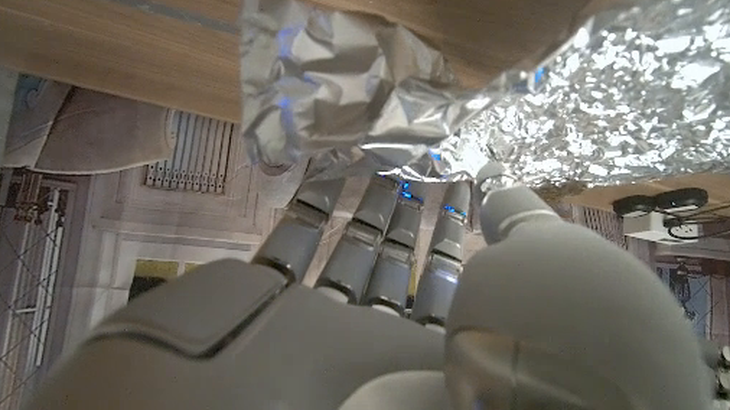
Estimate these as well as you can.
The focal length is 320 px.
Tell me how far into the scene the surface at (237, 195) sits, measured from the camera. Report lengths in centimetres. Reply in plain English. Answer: 64.2 centimetres or so.
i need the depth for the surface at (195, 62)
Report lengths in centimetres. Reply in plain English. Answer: Maybe 48.4 centimetres.
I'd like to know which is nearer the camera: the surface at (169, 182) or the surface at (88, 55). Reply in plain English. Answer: The surface at (88, 55), by the look of it.
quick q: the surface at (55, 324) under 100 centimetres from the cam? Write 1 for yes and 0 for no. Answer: 1
